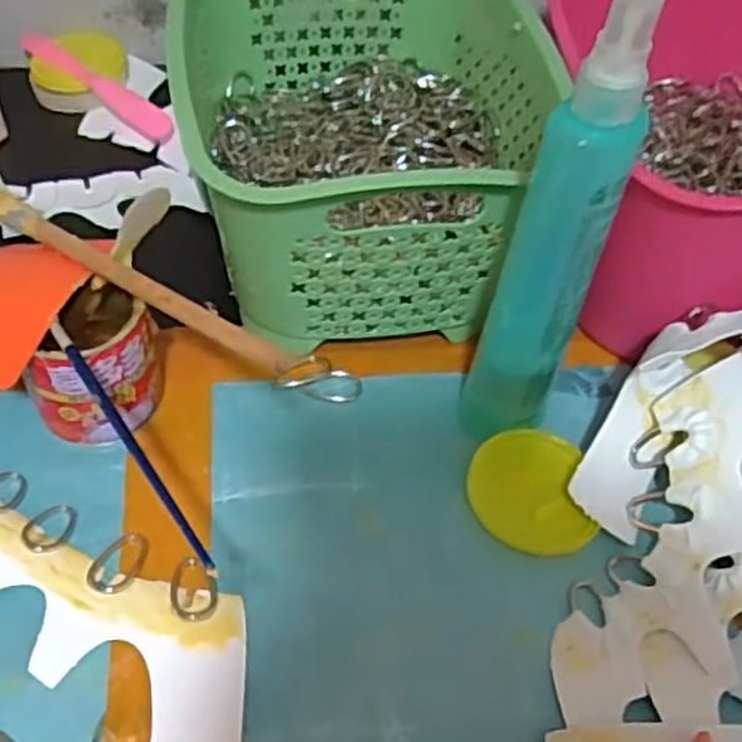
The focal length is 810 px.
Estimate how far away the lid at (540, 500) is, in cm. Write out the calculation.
Edges: (480, 524), (597, 525)
Real size ≈ 5.6 cm
Size in the image = √((597 - 480)² + (525 - 524)²) = 117 px
Distance from the camera = focal length × real size / size in the image = 810 × 5.6 / 117 = 38.8 cm
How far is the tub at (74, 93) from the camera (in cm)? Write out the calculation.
Edges: (28, 72), (128, 72)
Real size ≈ 7.2 cm
Size in the image = 128 - 28 = 100 px
Distance from the camera = focal length × real size / size in the image = 810 × 7.2 / 100 = 58.3 cm
